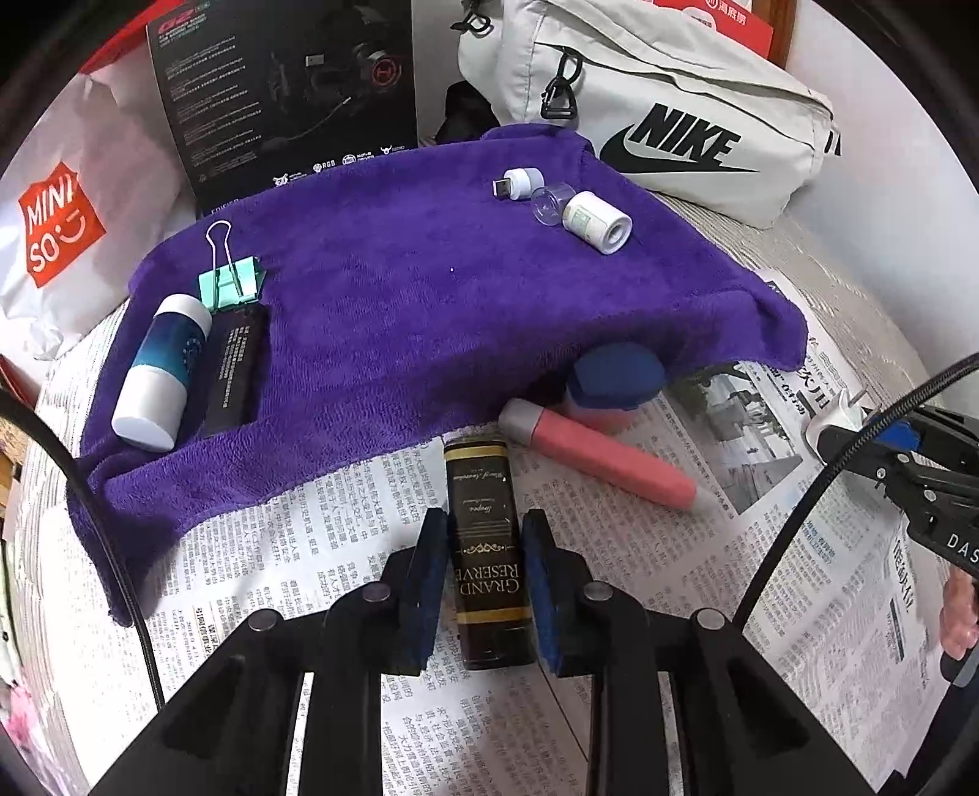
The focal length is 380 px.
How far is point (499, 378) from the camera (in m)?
0.12
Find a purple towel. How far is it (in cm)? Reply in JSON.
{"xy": [398, 305], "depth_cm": 17.2}
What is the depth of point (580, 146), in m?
0.22
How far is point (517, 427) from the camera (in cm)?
13.1
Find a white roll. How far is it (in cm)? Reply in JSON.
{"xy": [596, 221], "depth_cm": 18.0}
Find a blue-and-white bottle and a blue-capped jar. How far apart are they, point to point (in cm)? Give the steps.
Blue-and-white bottle: at (163, 370), depth ~ 12.0 cm
Blue-capped jar: at (612, 382), depth ~ 11.7 cm
Difference in the image plane ~ 18.4 cm
Depth difference = 12.0 - 11.7 = 0.3 cm
Straight-line distance = sqrt(difference in the image plane**2 + depth difference**2) = sqrt(18.4**2 + 0.3**2) = 18.4 cm
